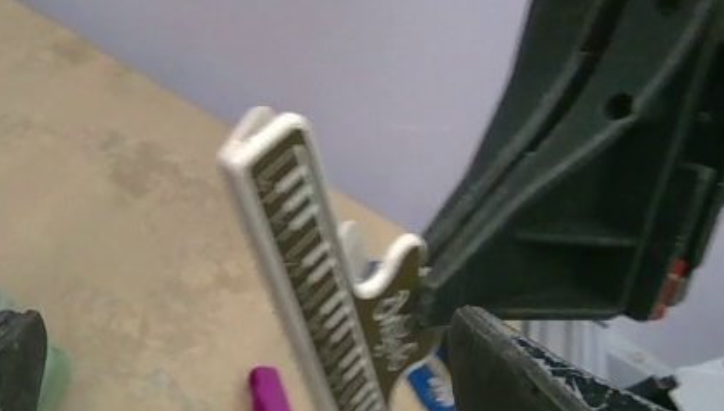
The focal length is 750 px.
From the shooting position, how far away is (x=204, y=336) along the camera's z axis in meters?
0.574

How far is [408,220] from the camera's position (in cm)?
84.7

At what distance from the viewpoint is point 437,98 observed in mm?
778

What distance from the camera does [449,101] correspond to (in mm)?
777

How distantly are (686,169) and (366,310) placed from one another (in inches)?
4.33

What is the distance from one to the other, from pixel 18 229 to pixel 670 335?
67.8 centimetres

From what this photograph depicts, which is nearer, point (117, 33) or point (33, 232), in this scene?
point (33, 232)

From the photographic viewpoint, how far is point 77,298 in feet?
1.765

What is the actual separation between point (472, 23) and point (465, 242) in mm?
574

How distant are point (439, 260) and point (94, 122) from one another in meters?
0.583

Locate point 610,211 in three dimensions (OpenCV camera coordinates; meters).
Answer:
(0.073, 0.002, 0.231)

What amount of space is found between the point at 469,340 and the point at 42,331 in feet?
0.268

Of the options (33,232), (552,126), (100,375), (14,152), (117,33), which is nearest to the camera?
(552,126)

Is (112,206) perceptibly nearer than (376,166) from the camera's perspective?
Yes

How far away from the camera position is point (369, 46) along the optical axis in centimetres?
76.7

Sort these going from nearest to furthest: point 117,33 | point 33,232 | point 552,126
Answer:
point 552,126 < point 33,232 < point 117,33

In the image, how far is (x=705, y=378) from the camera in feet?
1.723

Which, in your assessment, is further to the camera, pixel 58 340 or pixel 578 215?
pixel 58 340

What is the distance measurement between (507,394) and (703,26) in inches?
5.70

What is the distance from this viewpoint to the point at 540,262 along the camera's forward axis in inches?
8.67

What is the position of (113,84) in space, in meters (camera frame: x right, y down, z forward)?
(-0.261, -0.127, 0.761)

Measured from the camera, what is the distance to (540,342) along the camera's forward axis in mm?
784

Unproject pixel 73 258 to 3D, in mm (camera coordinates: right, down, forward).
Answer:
(-226, 42, 565)
